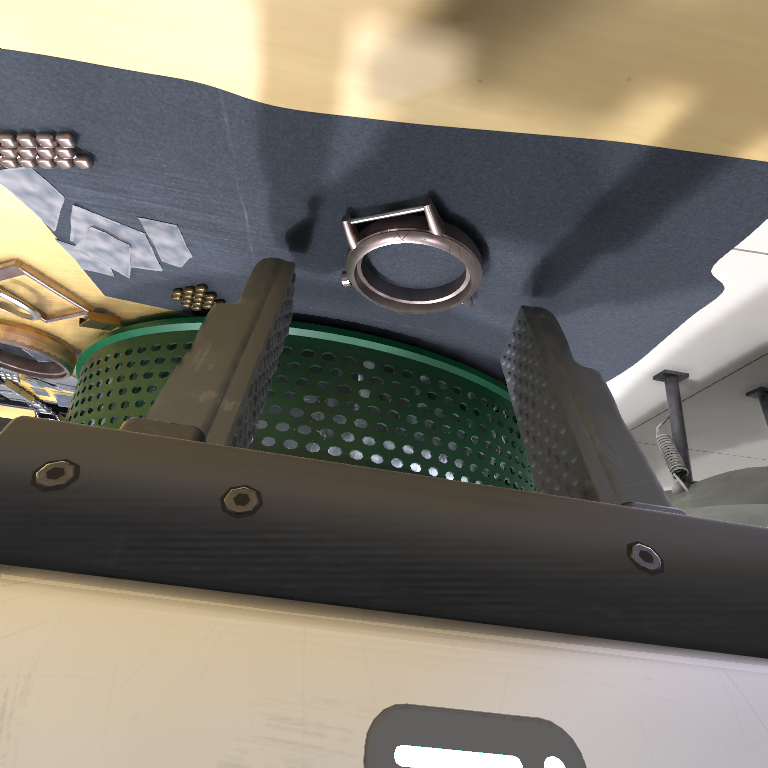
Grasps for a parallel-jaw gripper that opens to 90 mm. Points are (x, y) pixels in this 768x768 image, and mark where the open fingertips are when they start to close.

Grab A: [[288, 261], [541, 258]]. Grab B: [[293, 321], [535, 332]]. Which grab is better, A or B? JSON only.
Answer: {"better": "A", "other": "misses"}

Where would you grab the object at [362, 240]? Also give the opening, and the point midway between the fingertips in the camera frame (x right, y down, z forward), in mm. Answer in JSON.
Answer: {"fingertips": [[301, 243], [519, 265]], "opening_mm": 62, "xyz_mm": [7, -37, 145]}

